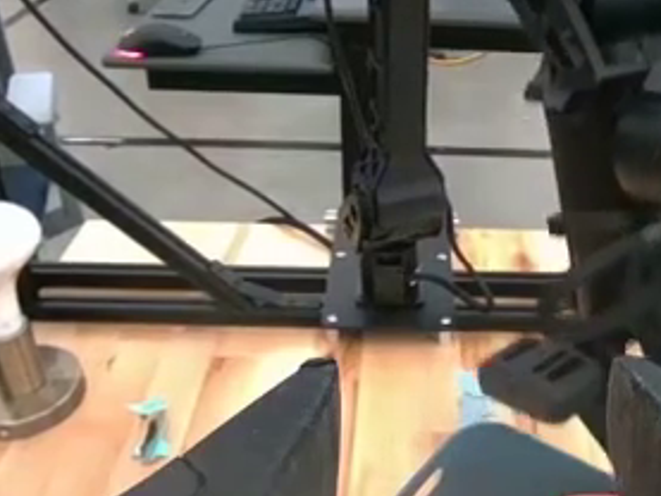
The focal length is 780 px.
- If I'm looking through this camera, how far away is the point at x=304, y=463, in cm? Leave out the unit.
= 7.9
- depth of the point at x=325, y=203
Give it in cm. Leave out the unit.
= 269.7
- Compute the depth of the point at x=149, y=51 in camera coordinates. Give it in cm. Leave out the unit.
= 119.3
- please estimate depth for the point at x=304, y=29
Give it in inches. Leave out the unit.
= 49.6
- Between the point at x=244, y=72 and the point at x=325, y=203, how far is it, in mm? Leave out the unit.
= 1527
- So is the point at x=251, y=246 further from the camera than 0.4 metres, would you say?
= Yes.
